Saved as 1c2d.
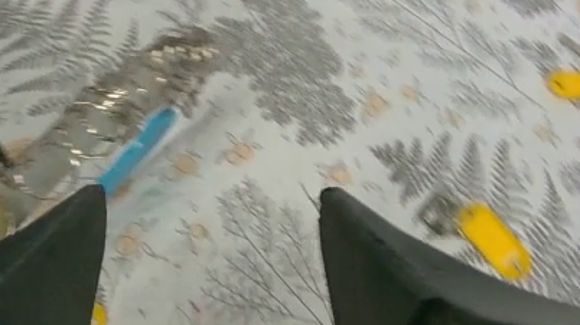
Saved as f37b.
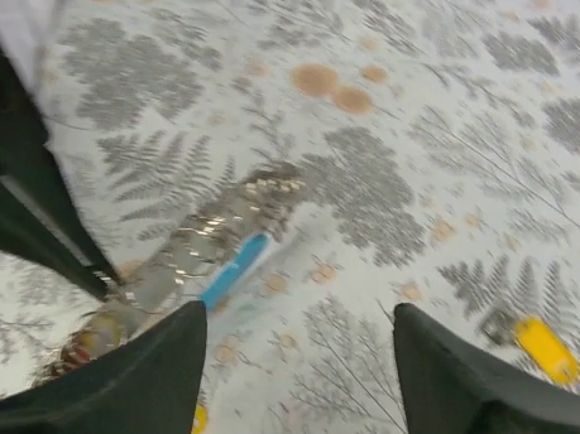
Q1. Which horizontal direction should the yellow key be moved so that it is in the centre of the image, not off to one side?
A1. left

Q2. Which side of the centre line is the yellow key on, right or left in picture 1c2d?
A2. right

